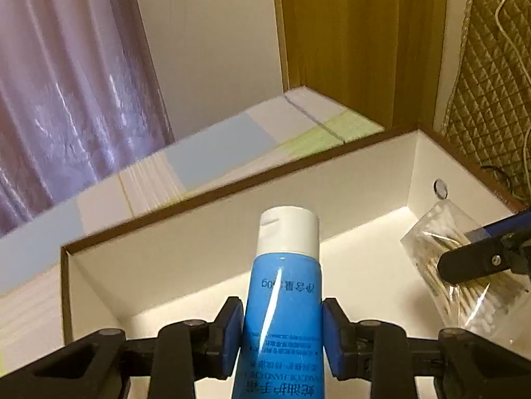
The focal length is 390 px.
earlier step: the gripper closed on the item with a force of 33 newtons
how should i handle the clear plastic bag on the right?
grip it lightly so the thin plastic doesn't tear and the sticks inside don't bend.

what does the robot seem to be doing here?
handling small items at a box

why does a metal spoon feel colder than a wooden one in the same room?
metal conducts heat away from your hand faster than wood does.

How far away from the viewer does the white cap at (x=289, y=231) sit in m? Digits only.
0.153

How broad is the white cap at (x=289, y=231) in m? Digits only.
0.024

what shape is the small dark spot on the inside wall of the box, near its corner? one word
round

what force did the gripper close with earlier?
33 newtons

